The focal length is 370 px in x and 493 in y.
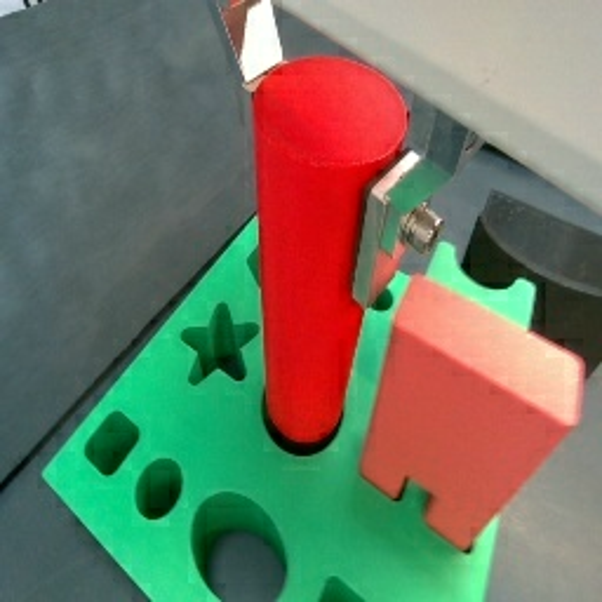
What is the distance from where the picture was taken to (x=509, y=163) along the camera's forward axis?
1.551ft

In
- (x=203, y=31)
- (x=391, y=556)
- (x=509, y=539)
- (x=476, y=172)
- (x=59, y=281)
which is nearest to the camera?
(x=391, y=556)

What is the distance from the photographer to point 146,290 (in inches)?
12.93

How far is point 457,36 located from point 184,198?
0.33 m

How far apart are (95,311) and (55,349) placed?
0.117 feet

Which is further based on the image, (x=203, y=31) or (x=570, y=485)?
(x=203, y=31)

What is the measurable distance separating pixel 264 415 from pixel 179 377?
0.200ft

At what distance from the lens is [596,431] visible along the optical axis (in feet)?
0.92

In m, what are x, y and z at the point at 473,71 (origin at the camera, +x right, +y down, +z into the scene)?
(0.030, -0.029, 0.062)

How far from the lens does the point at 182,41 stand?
14.56 inches

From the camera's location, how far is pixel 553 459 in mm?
269

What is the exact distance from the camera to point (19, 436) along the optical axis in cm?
26.4

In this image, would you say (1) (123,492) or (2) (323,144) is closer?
(2) (323,144)

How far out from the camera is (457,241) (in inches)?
15.55

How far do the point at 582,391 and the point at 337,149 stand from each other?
0.30 m

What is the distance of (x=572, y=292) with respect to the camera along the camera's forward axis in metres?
0.28

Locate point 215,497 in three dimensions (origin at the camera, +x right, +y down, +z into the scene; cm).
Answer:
(-4.5, 8.3, 20.9)

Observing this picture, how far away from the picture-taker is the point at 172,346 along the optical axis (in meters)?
0.26

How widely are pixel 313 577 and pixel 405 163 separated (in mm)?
154

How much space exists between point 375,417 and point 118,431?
17.0cm

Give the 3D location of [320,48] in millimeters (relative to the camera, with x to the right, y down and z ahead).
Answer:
(36, -258, 493)

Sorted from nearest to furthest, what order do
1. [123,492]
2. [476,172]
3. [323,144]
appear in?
[323,144]
[123,492]
[476,172]

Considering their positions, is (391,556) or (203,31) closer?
(391,556)
